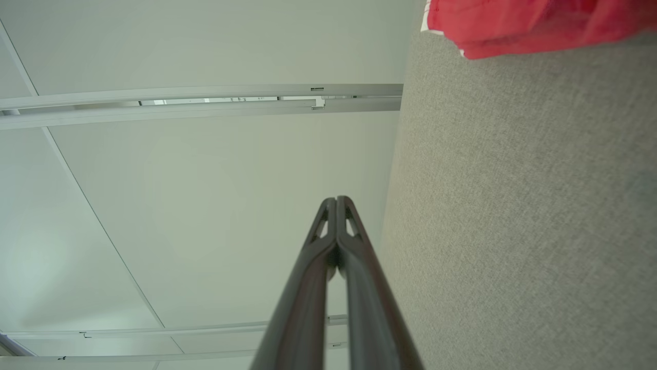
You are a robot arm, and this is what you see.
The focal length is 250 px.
**Question:** Give me the range from the camera to the point at (x=185, y=163).
[1] 74.3 centimeters
[2] 15.4 centimeters
[3] 33.8 centimeters
[4] 7.0 centimeters
**Answer:** [1] 74.3 centimeters

**Question:** Give the depth of the garment seen at (x=528, y=23) relative to the camera.
[1] 4.4 centimeters
[2] 7.3 centimeters
**Answer:** [2] 7.3 centimeters

**Question:** What's the distance to the point at (x=216, y=295) from the camera position?
[1] 105.2 centimeters
[2] 59.0 centimeters
**Answer:** [1] 105.2 centimeters

**Question:** So is the point at (x=141, y=147) further from the camera than 50 centimeters, would you say?
[1] Yes
[2] No
**Answer:** [1] Yes

